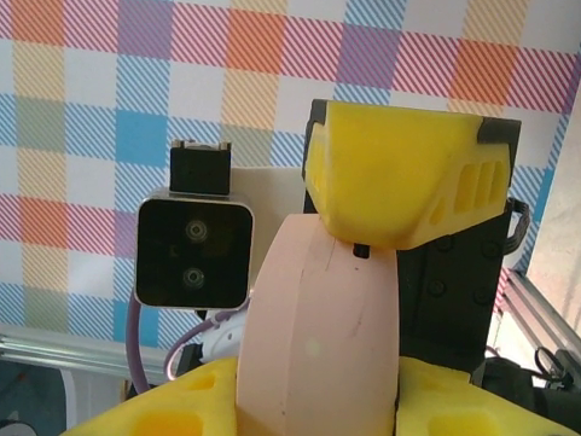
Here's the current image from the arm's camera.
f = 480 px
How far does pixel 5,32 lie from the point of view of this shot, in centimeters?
roughly 76.4cm
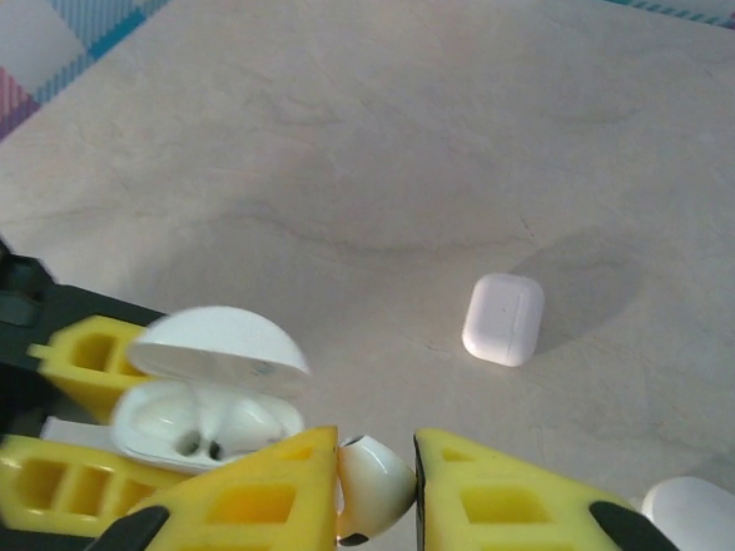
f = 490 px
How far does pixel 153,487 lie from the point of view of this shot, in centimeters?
roughly 12.7cm
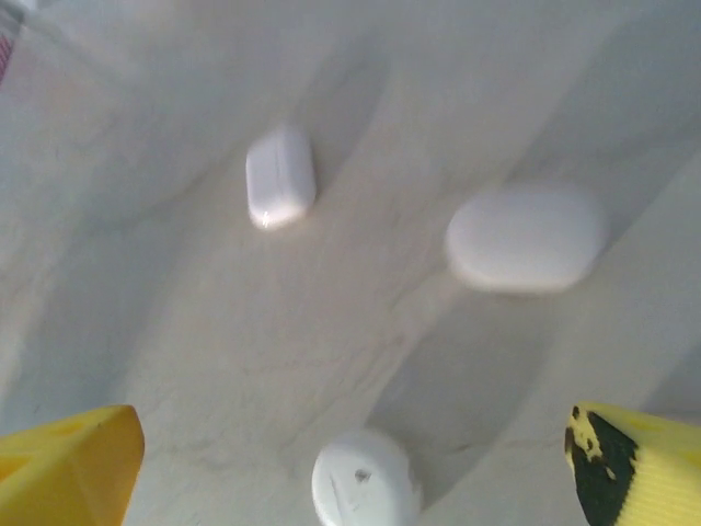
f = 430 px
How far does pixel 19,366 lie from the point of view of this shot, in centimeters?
roughly 37.0cm
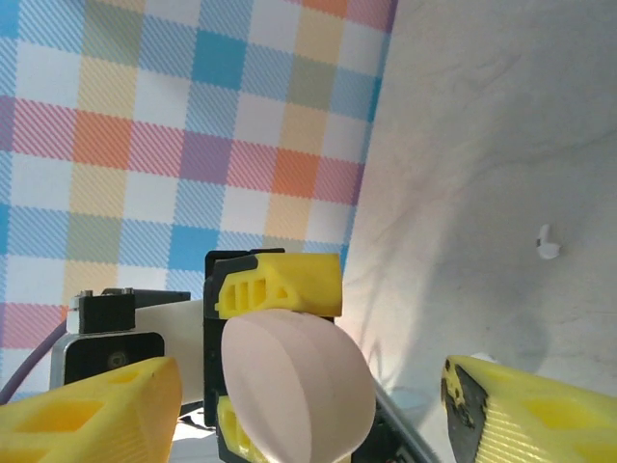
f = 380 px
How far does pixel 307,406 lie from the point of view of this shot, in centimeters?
roughly 8.9cm
